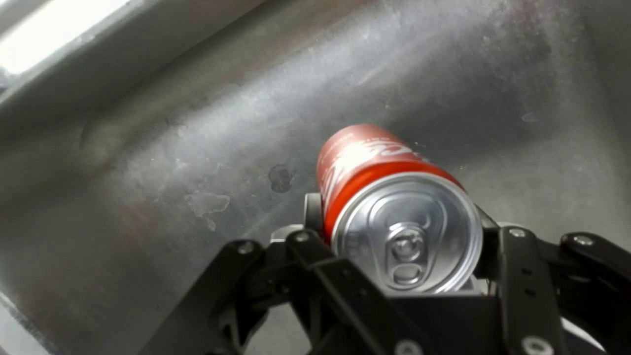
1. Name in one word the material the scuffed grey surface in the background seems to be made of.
Metal
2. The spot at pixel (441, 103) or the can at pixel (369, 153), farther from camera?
Of the spot at pixel (441, 103) and the can at pixel (369, 153), the camera is farther from the spot at pixel (441, 103).
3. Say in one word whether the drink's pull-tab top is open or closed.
Closed
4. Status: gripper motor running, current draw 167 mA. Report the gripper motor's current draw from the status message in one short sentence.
The gripper motor is drawing 167 mA.
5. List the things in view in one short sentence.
A red and silver drink can, a black gripper and a scuffed grey metal surface are in view.
